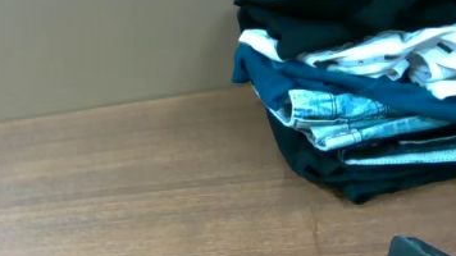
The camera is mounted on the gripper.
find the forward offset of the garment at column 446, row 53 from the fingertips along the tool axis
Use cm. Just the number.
28.1
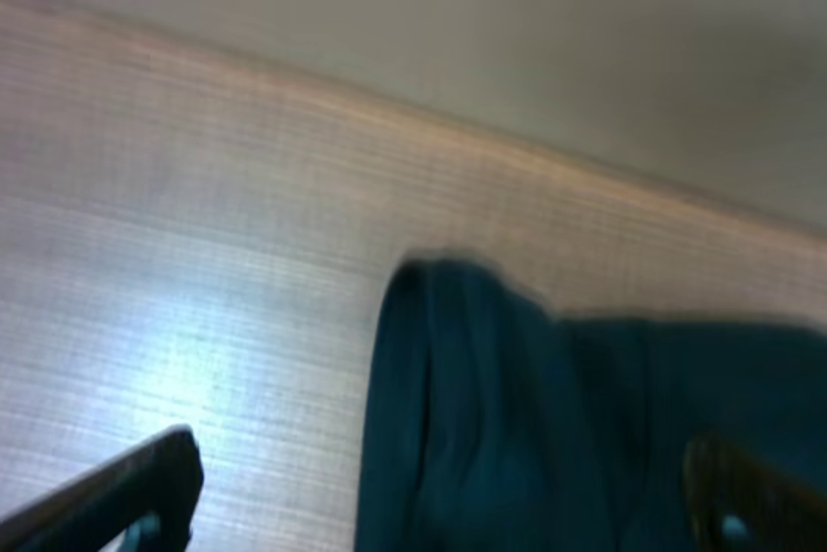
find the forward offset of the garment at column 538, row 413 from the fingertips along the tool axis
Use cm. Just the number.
9.0
